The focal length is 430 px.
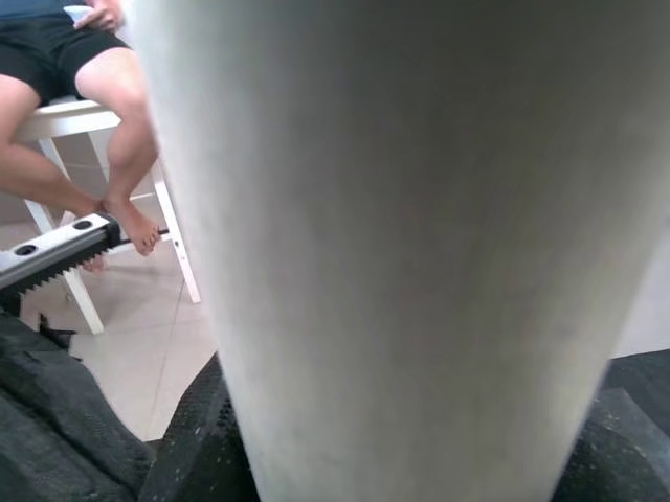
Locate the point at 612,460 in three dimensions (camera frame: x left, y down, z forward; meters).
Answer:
(-0.040, 0.030, 0.060)

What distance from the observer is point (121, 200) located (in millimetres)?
1021

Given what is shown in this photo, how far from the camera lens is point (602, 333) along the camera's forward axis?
0.173ft

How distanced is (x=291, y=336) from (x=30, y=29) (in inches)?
43.74

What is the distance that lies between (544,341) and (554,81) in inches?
1.15

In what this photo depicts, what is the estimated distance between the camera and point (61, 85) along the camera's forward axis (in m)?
0.883

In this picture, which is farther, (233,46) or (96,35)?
(96,35)

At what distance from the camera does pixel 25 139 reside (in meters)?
0.888

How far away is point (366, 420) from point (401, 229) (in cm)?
2.7

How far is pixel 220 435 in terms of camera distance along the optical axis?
63 mm

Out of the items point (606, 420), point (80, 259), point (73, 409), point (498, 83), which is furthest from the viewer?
point (80, 259)

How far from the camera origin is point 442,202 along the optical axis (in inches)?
1.54

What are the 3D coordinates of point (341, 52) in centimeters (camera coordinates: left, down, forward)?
(0.0, -1.7, 3.5)

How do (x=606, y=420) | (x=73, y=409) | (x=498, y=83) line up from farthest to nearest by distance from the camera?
(x=73, y=409) > (x=606, y=420) > (x=498, y=83)

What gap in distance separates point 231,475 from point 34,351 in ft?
0.330

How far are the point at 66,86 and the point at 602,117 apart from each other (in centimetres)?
109.6

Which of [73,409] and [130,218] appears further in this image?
[130,218]

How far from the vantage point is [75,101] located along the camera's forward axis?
0.894 metres

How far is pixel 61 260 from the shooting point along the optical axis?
160 millimetres

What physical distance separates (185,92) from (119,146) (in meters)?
1.034

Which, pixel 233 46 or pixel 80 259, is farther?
pixel 80 259

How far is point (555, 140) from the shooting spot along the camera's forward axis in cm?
3.8

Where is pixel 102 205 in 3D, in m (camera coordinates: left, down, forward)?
(0.591, -0.113, 1.040)
